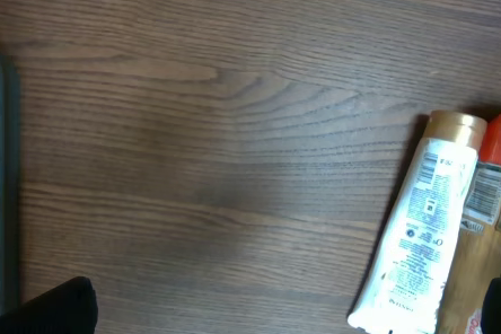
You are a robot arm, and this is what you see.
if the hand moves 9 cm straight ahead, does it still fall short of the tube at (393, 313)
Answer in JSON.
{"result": true}

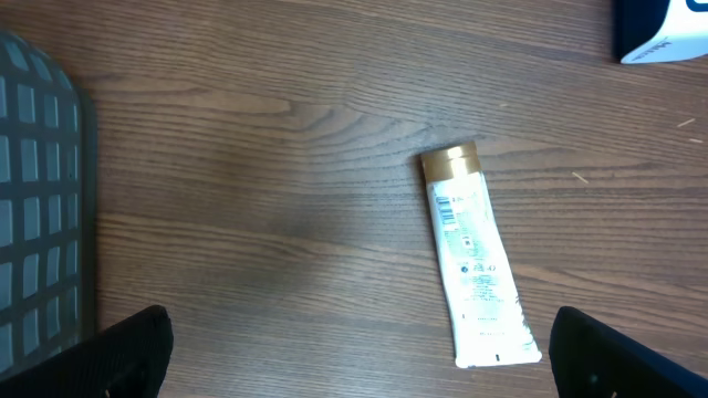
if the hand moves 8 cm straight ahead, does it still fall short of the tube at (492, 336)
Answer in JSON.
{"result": true}

